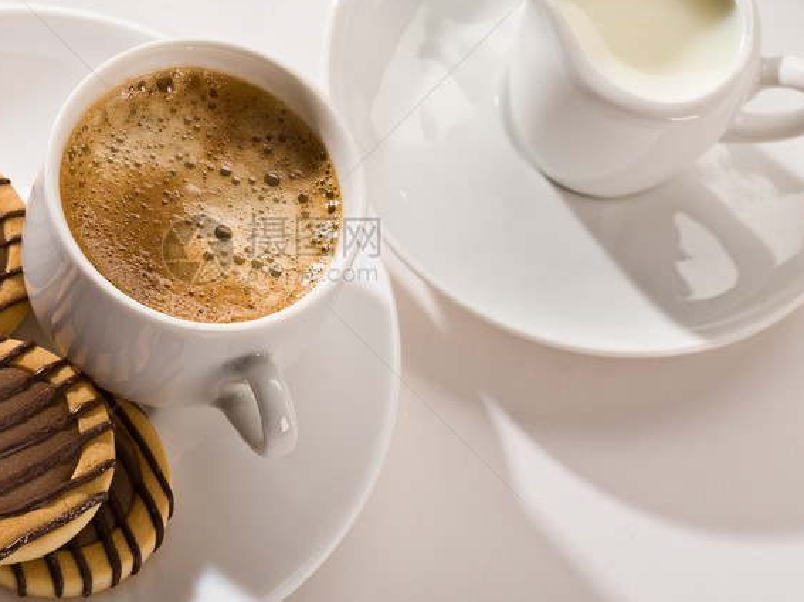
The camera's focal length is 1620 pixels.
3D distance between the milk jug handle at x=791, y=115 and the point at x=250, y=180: 12.9 cm
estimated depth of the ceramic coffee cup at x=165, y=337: 29.8 cm
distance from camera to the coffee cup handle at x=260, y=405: 30.3 cm
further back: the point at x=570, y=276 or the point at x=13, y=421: The point at x=570, y=276
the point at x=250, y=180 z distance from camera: 32.8 cm
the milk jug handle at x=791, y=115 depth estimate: 36.6 cm
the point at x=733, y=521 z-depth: 38.1 cm
